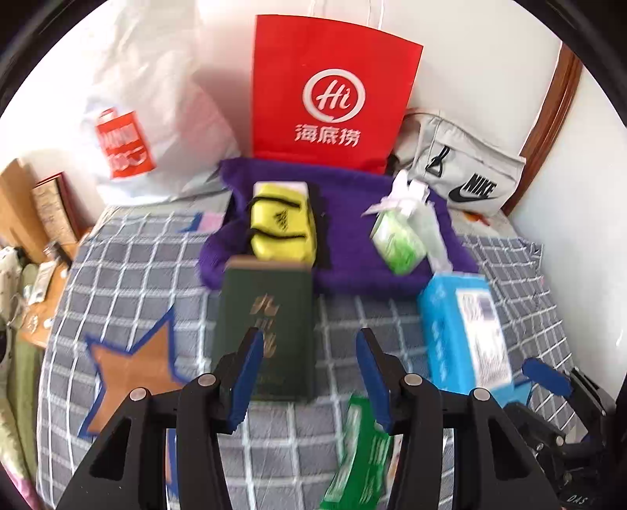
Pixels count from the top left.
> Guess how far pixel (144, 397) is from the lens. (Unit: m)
0.061 meters
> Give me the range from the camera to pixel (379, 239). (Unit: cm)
30.6 centimeters
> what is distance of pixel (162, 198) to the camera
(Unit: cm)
30.1 centimeters
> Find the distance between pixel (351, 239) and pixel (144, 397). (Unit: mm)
296 millimeters
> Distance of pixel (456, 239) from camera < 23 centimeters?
no
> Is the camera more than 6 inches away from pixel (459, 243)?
yes
